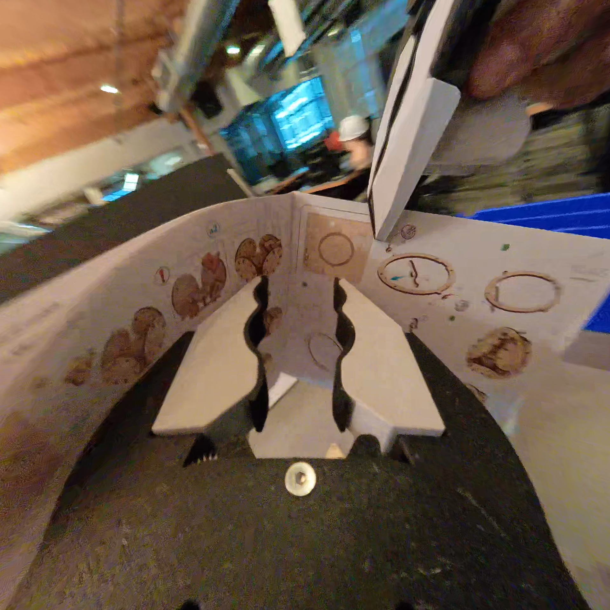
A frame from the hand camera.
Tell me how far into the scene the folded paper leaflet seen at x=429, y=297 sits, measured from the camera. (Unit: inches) About 5.7 inches
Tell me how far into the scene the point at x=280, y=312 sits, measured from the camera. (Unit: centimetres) About 16.7 centimetres
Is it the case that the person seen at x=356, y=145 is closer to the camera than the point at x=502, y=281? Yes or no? No
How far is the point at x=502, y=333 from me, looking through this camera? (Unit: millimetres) About 144 millimetres
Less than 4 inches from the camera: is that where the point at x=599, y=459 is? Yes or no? No
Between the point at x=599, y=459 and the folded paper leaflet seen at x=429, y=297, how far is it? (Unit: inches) About 11.0 inches
